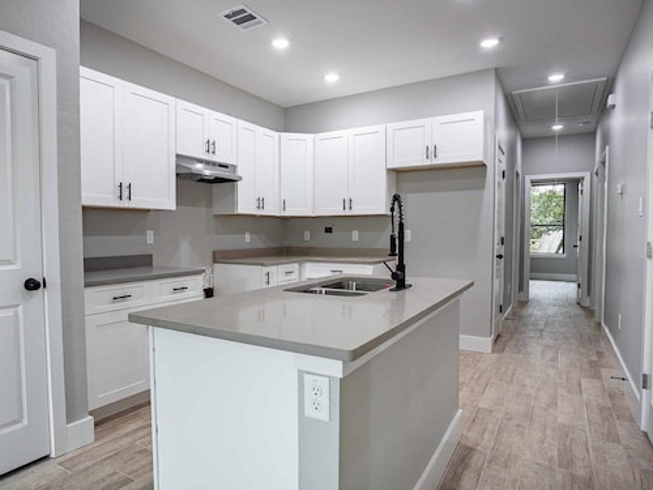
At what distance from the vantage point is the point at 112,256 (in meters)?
3.38

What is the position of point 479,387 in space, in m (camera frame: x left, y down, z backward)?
(-1.19, 1.11, -3.50)

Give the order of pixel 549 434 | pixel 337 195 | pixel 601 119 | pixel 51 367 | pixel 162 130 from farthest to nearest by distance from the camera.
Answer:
pixel 601 119
pixel 337 195
pixel 162 130
pixel 549 434
pixel 51 367

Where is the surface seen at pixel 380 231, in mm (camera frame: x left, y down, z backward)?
(-604, -145, -5076)

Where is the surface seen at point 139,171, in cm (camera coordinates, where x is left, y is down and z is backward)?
(140, -54, -319)

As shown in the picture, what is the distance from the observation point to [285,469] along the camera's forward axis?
4.13ft

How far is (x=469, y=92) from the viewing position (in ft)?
14.9

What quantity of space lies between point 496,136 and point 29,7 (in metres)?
4.11

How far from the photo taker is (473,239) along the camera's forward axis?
15.1 feet

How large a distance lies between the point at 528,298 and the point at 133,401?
713 cm

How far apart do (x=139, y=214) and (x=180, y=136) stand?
0.74 metres

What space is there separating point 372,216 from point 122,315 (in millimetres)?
3051

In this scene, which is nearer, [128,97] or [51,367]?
[51,367]

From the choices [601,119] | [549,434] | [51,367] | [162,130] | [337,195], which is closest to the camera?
[51,367]

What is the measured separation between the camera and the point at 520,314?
6663mm

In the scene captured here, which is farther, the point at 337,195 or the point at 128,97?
the point at 337,195

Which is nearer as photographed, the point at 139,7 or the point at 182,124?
the point at 139,7

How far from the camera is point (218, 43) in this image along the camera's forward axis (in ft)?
12.0

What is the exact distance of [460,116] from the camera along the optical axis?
170 inches

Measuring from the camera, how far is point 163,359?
4.98 feet

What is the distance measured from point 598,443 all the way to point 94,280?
3133mm

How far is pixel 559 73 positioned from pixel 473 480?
4.19m

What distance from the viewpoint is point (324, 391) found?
1175 mm
